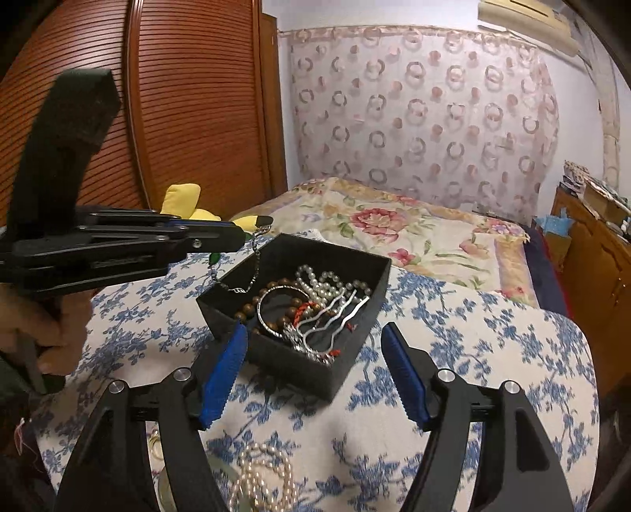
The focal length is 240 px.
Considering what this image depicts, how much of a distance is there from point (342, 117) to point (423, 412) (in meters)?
2.158

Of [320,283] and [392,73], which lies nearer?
[320,283]

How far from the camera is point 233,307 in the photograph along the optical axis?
0.741ft

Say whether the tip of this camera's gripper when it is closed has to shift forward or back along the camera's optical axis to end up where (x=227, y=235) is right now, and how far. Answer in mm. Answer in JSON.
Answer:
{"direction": "forward", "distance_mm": 25}

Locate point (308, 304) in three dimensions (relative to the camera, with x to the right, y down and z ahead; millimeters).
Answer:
(-5, 35, 221)

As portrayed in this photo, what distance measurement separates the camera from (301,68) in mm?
1634

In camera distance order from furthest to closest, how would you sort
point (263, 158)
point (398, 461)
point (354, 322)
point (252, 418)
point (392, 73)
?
point (392, 73) → point (263, 158) → point (354, 322) → point (252, 418) → point (398, 461)

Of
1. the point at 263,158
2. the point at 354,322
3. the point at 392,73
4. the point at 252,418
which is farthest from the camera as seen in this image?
the point at 392,73

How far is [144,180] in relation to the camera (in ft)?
2.232

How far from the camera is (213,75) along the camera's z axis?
2.468 feet

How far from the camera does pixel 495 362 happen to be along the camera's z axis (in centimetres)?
16.8

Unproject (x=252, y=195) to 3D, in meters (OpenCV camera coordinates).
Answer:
(-0.330, -0.378, 1.246)

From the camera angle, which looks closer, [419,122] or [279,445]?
[279,445]

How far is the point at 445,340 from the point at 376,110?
196.8 centimetres

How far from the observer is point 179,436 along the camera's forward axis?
1.80 inches

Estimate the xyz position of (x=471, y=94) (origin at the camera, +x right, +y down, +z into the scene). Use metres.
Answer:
(1.164, -1.266, 1.167)

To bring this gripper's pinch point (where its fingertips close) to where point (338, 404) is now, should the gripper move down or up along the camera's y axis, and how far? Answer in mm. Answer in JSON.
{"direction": "down", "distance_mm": 69}

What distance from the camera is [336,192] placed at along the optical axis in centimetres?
128.4

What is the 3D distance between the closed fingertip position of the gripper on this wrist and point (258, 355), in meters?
0.072

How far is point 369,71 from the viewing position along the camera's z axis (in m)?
1.437

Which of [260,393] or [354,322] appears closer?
[260,393]

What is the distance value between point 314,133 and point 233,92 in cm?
119.7

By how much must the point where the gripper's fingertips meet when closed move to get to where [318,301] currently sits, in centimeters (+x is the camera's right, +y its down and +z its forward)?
(0.3, -0.2, 10.6)

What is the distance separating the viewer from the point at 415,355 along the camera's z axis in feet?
0.286

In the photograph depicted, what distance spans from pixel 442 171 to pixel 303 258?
185.4 cm

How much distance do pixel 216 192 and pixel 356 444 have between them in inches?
43.66

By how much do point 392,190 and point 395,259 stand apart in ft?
4.423
